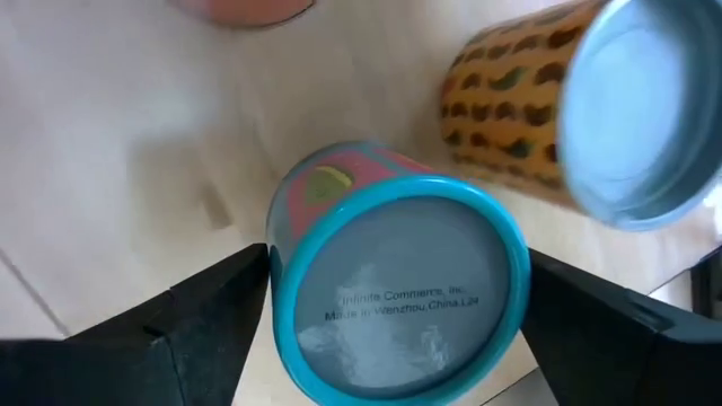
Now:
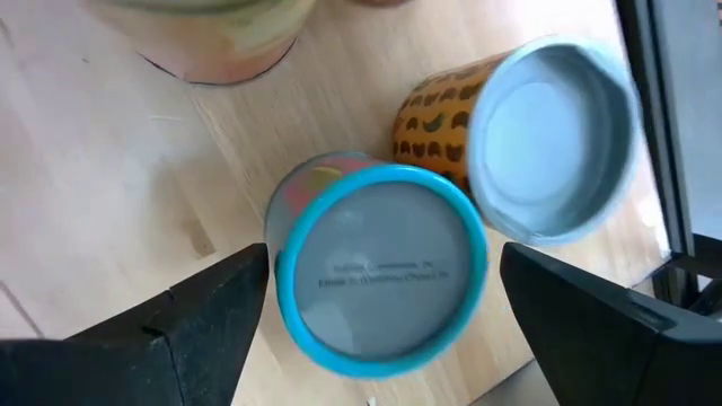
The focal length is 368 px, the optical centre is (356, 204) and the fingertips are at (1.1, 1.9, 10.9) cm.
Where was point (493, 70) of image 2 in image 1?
[602, 8]
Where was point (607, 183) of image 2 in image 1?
[708, 156]
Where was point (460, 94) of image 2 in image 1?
[549, 41]
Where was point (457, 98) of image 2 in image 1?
[543, 47]
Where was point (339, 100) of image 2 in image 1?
[382, 54]
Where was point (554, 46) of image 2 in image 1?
out of view
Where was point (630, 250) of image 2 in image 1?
[685, 233]
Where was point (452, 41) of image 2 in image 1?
out of view
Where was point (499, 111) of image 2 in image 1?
[592, 64]
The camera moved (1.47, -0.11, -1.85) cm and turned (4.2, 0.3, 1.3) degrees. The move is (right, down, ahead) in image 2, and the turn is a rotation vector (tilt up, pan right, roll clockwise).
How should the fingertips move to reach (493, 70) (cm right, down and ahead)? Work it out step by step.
Match in image 1: (602, 8)
Lens distortion: small
With the camera's turn undone = (602, 8) rotated by (-4.2, -0.3, -1.3) degrees = (587, 37)
Shift in x = 587 − 493 = 94 px
Pixels from centre = 587 − 356 = 231 px
Depth = (focal length × move right − pixels from centre × move ahead) ÷ shift = (368 × 1.47 − 231 × (-1.85)) ÷ 94 = (540.96 − (-427.35)) ÷ 94 = 968.31 ÷ 94 = 10.3 cm
Right of the camera = (x − centre x) × depth ÷ focal length = (493 − 356) × 10.3 ÷ 368 = 3.8 cm
Down from the camera = (y − centre y) × depth ÷ focal length = (70 − 204) × 10.3 ÷ 368 = -3.8 cm
From the fingertips = (right, down, depth) − fingertips = (3.8, -3.8, 10.3) − (1.1, 1.9, 10.9) = (2.7, -5.7, -0.6) cm
Between the fingers? no
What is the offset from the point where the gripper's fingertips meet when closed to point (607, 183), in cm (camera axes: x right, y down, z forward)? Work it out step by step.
Match in image 1: (708, 156)
Lens distortion: small
With the camera's turn undone = (708, 156) rotated by (-4.2, -0.3, -1.3) degrees = (701, 176)
Shift in x = 701 − 607 = 94 px
Pixels from centre = 701 − 356 = 345 px
Depth = (focal length × move right − pixels from centre × move ahead) ÷ shift = (368 × 1.47 − 345 × (-1.85)) ÷ 94 = (540.96 − (-638.25)) ÷ 94 = 1179.21 ÷ 94 = 12.5 cm
Right of the camera = (x − centre x) × depth ÷ focal length = (607 − 356) × 12.5 ÷ 368 = 8.5 cm
Down from the camera = (y − centre y) × depth ÷ focal length = (183 − 204) × 12.5 ÷ 368 = -0.7 cm
From the fingertips = (right, down, depth) − fingertips = (8.5, -0.7, 12.5) − (1.1, 1.9, 10.9) = (7.4, -2.6, 1.6) cm
Between the fingers? no
